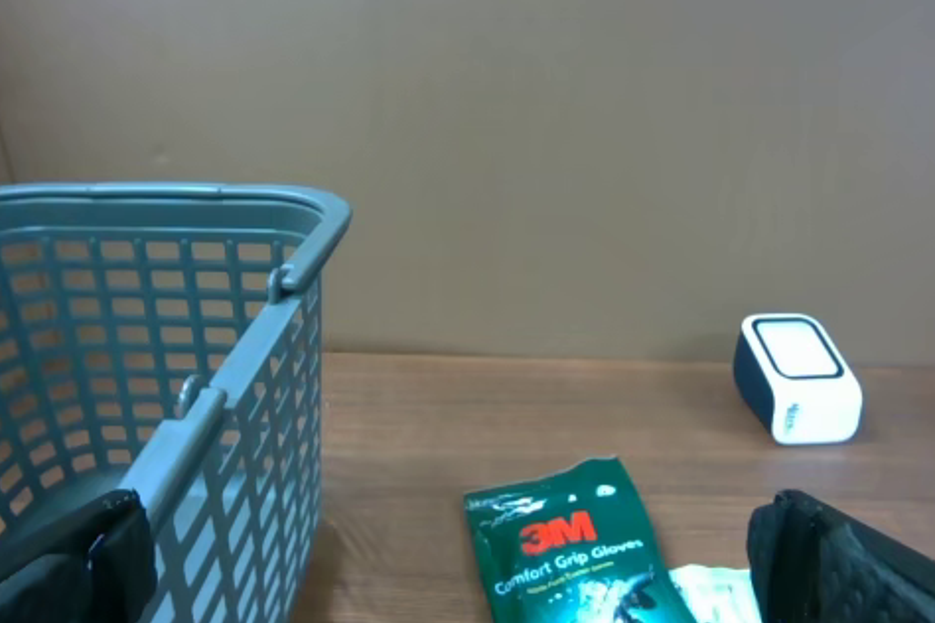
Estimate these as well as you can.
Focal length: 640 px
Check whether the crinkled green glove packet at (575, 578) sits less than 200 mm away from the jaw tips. Nope.
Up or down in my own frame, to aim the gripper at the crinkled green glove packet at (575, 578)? Down.
